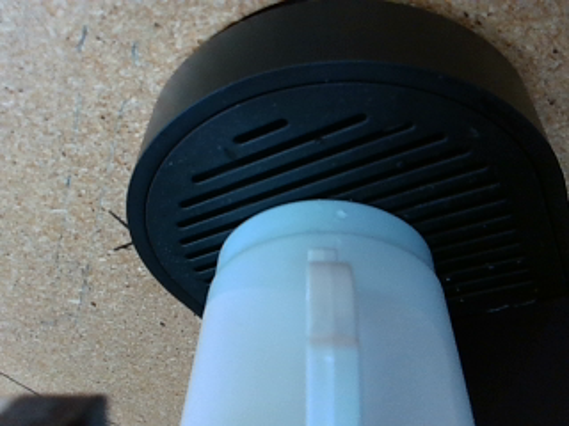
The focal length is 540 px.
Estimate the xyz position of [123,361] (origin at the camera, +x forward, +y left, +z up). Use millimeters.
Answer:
(277, 86, -76)

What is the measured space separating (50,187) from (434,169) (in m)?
0.13

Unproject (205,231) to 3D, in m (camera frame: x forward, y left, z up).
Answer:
(0.152, 0.025, -0.005)

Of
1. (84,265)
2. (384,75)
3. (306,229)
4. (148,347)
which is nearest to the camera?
(384,75)

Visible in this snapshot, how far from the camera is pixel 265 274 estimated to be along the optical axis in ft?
0.42

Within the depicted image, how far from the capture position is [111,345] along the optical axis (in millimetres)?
265

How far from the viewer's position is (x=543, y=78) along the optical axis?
147 mm

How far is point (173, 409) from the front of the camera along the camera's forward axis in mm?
320

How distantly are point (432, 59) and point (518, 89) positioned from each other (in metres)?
0.03

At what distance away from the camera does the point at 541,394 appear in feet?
0.50

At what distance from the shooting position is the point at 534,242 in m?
0.15

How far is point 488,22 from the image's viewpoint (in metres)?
0.14

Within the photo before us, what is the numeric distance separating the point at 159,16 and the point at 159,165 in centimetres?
3.8

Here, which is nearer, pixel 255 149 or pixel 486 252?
pixel 255 149

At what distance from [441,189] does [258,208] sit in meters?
0.05

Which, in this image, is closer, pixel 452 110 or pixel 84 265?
pixel 452 110

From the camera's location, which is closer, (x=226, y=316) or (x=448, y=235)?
(x=226, y=316)

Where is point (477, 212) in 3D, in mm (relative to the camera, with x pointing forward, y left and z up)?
(142, -48, 0)

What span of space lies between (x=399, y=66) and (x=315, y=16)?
25 mm

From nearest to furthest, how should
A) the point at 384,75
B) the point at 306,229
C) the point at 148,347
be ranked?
the point at 384,75 → the point at 306,229 → the point at 148,347

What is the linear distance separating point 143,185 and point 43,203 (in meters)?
0.07

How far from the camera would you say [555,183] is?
0.13m

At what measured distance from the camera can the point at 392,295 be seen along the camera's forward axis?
124 mm
